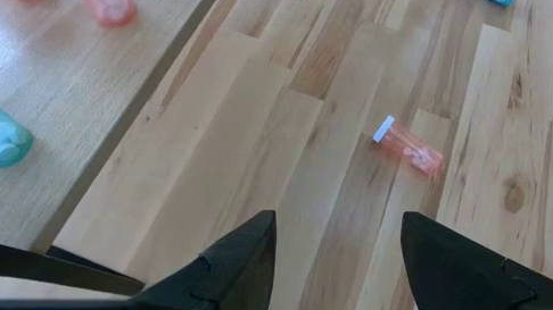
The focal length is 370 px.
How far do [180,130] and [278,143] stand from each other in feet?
0.29

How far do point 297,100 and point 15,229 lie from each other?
249 millimetres

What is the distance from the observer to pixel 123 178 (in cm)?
32.3

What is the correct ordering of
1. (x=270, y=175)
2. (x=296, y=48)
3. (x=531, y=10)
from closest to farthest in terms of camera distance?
(x=270, y=175) < (x=296, y=48) < (x=531, y=10)

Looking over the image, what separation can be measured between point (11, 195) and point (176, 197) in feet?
0.50

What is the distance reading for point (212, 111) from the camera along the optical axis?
352 millimetres

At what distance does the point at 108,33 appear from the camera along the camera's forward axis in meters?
0.21

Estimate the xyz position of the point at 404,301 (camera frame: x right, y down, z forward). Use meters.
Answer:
(0.100, 0.115, 0.277)

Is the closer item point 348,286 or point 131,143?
point 348,286

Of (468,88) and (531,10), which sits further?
(531,10)

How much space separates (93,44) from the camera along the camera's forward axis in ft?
0.67

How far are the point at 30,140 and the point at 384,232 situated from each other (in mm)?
247

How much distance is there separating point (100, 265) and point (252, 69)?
0.713 feet

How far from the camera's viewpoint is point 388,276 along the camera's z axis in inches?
11.22

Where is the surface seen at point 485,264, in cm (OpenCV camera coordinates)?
(4.1, 2.2, 6.8)

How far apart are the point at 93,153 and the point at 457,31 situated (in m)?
0.39

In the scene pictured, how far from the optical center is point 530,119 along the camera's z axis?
0.35m

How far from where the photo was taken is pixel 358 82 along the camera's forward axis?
1.202 ft

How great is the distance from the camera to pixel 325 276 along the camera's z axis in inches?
11.25

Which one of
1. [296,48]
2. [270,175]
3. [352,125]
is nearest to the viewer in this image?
[270,175]

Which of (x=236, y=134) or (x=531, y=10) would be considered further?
(x=531, y=10)

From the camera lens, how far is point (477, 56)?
0.38 meters

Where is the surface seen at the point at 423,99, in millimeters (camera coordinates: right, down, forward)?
(148, -56, 358)
